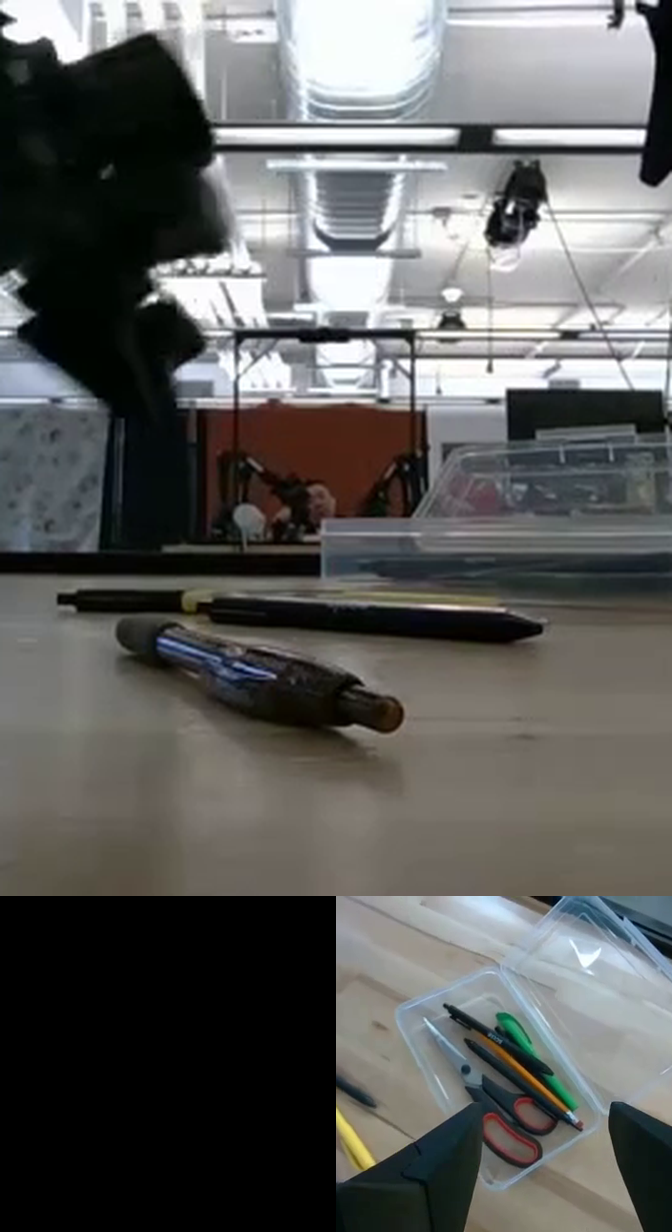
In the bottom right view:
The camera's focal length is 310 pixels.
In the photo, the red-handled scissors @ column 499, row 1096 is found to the left of the gripper.
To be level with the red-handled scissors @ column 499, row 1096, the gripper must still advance seven inches.
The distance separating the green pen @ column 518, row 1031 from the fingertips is ten inches.
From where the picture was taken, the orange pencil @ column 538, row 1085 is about thirteen inches away.
